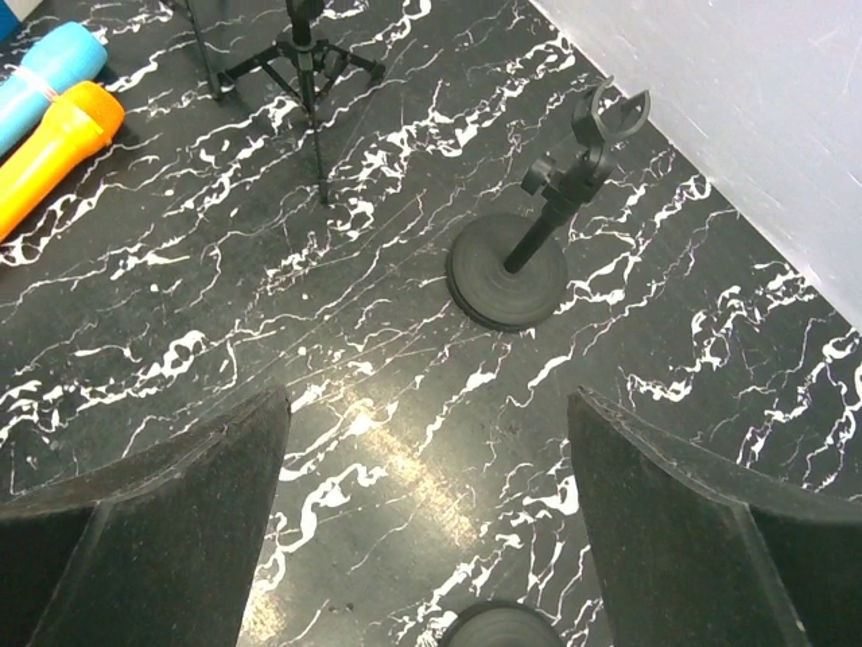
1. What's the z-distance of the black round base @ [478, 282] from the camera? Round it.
19 inches.
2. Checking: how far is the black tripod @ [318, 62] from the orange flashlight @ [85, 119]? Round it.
8 inches.
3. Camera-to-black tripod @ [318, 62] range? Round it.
17 inches.
